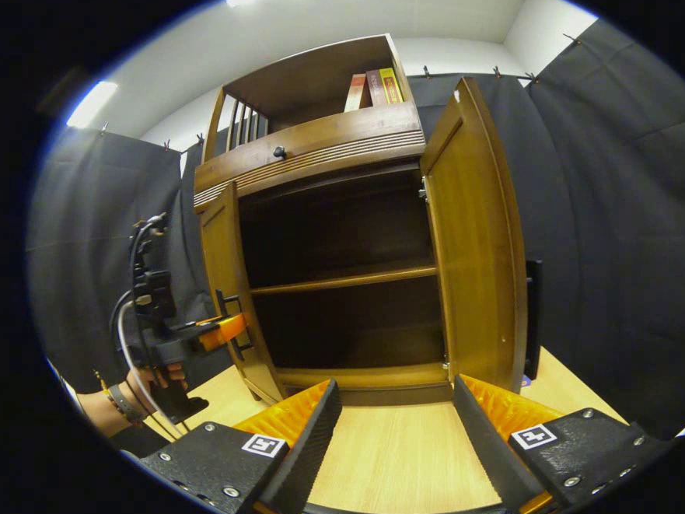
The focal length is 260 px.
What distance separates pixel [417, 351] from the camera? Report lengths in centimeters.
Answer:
That's 63.2 centimeters.
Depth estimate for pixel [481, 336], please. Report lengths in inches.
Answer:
Somewhere near 8.3 inches.
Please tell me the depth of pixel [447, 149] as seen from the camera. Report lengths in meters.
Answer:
Estimated at 0.236 meters.
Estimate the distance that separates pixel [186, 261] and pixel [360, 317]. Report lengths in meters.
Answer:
roughly 1.013 meters
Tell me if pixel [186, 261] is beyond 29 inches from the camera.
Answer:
yep
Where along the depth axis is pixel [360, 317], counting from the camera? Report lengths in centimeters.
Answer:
I'd estimate 87.7 centimeters.
